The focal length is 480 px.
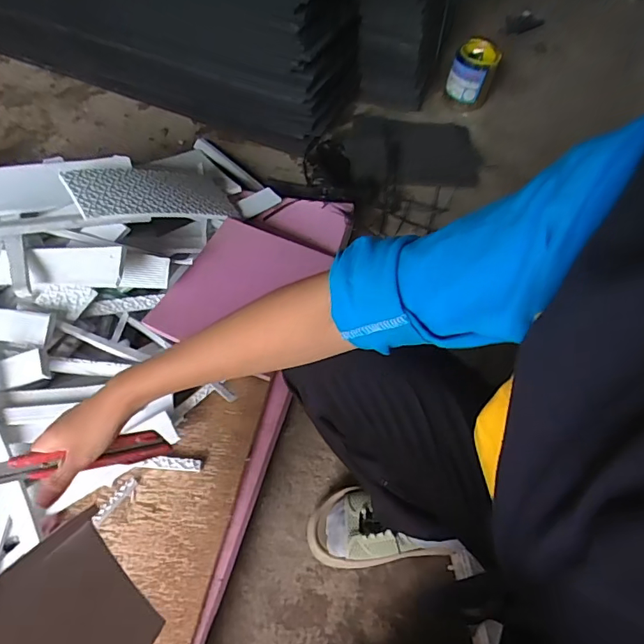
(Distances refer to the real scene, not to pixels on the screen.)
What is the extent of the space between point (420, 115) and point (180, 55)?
2.000ft

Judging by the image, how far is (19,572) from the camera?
0.395m

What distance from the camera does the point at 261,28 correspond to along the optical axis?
3.289 feet

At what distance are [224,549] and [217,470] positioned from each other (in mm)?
100

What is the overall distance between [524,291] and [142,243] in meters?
0.725

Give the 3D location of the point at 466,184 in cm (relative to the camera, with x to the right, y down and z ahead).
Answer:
(33.3, -31.9, 111.8)

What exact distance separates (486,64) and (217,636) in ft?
4.544

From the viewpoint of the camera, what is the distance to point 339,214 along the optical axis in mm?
937

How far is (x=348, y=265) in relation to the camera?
0.338 meters

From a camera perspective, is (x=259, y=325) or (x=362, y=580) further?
(x=362, y=580)

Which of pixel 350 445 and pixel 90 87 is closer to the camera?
pixel 350 445

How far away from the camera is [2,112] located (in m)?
1.131

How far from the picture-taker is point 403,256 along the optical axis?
0.314 metres

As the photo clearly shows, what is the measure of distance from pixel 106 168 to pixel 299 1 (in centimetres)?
52.0

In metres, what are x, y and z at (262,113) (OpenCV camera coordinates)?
(-0.137, -0.481, 1.116)

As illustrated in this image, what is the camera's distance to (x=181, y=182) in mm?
870

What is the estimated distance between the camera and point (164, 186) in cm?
83.2

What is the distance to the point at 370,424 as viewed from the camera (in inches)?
17.30

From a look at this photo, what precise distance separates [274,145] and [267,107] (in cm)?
8.6

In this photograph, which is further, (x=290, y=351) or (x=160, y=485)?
(x=160, y=485)

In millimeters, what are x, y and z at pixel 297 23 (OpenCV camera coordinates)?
(-50, -600, 973)

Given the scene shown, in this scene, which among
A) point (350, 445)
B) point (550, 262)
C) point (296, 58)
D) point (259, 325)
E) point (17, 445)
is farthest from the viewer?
point (296, 58)

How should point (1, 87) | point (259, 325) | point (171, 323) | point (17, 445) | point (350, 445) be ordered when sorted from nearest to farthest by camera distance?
point (259, 325)
point (350, 445)
point (17, 445)
point (171, 323)
point (1, 87)
